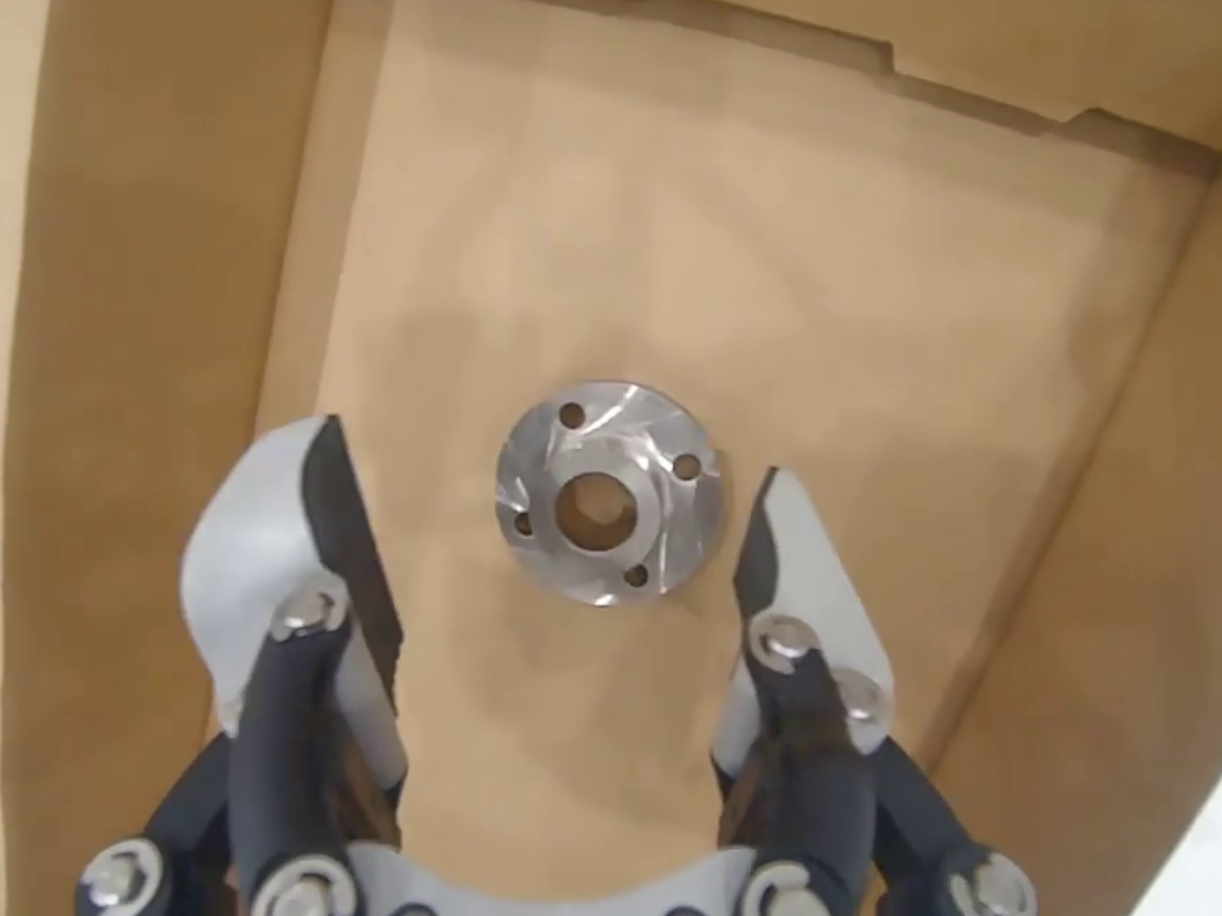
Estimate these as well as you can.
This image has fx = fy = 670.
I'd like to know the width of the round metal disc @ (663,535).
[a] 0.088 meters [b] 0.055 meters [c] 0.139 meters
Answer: b
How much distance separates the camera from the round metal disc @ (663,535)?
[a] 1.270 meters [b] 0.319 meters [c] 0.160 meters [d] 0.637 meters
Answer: c
